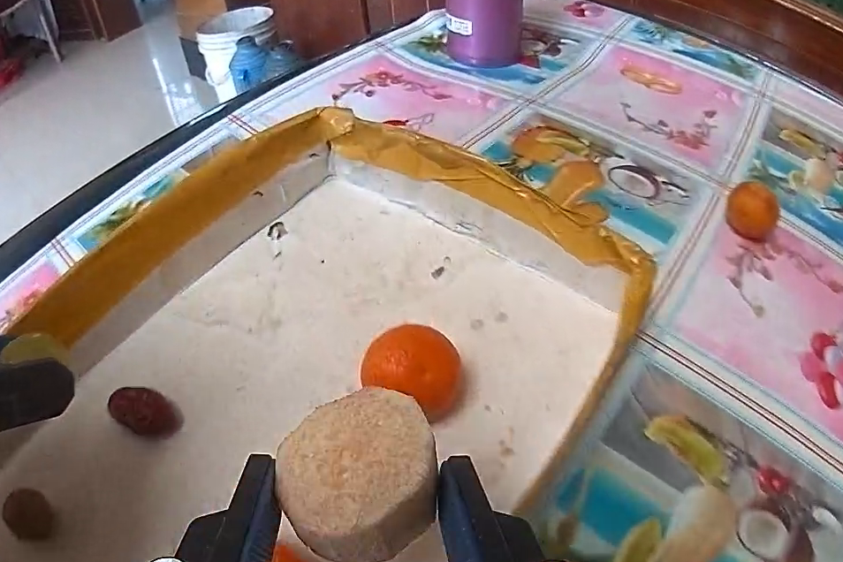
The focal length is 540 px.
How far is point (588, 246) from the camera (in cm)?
20.5
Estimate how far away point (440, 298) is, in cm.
23.2
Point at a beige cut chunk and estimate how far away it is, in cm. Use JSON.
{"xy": [354, 487], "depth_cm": 10.6}
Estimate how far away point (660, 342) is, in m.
0.20
